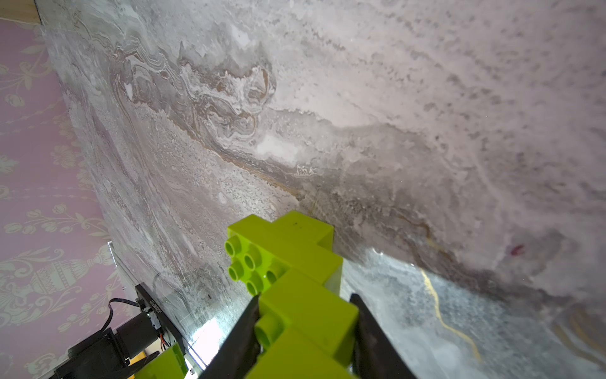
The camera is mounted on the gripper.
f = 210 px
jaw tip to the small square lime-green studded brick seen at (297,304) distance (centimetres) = 2.1
